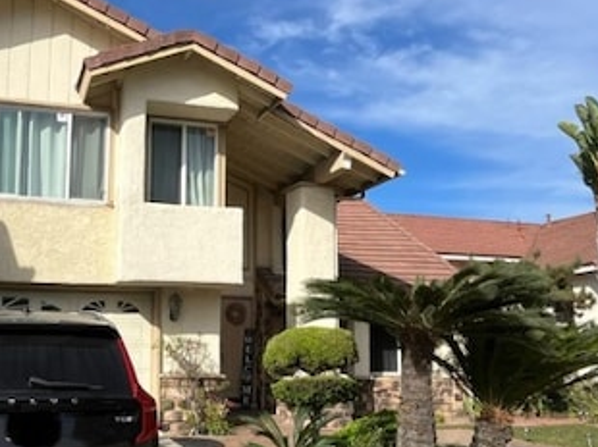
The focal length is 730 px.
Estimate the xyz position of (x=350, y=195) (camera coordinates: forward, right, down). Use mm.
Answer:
(14176, 910, -513)

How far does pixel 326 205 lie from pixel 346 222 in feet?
17.4

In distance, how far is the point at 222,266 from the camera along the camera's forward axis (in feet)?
39.2

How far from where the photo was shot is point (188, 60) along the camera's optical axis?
12051mm

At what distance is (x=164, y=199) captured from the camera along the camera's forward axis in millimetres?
12312

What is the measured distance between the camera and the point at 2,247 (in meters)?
11.2

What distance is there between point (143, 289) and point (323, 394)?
370 centimetres

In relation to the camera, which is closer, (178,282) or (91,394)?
(91,394)

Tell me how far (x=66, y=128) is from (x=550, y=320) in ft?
27.8

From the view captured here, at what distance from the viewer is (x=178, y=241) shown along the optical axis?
38.5 feet

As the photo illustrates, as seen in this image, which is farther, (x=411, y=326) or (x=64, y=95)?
(x=64, y=95)

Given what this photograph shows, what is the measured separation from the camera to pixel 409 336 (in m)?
7.24

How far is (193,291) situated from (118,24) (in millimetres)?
4789

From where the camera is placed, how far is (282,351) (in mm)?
11509

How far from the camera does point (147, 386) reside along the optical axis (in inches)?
483

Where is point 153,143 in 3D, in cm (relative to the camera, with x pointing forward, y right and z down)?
(1238, -250, -137)

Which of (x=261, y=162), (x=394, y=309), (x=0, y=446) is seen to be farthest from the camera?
(x=261, y=162)

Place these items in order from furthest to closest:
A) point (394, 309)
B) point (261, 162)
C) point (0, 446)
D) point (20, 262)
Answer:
point (261, 162) → point (20, 262) → point (394, 309) → point (0, 446)

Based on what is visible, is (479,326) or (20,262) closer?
(479,326)

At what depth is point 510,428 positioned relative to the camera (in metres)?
7.42

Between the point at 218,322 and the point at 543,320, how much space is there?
676cm

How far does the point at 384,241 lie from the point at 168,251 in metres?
7.96

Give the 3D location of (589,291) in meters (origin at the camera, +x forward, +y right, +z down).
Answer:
(22.94, 8.36, 2.06)
